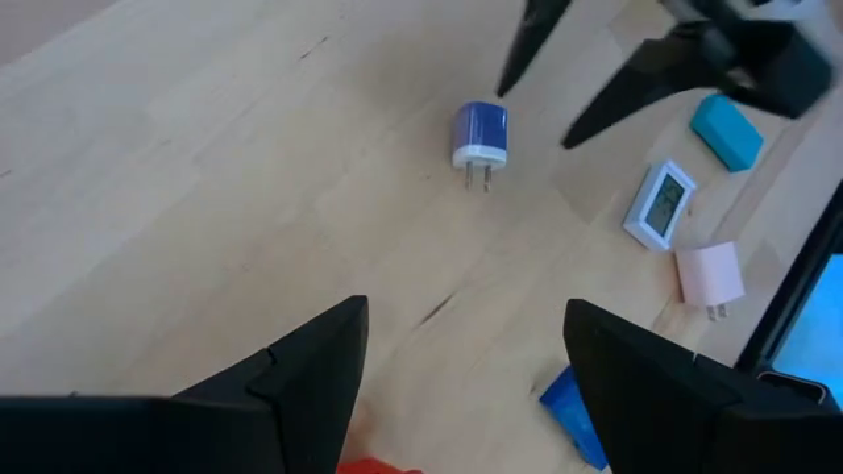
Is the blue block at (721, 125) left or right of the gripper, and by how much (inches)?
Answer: Close to 9 inches to the right.
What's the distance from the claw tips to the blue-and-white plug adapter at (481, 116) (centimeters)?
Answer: 17 centimeters, roughly.
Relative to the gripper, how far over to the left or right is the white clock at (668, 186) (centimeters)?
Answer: For the white clock at (668, 186): 17 centimeters to the right.
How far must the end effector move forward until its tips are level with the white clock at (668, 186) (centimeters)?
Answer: Still 22 centimeters.
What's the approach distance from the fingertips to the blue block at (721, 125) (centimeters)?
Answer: About 26 centimeters, forward only.
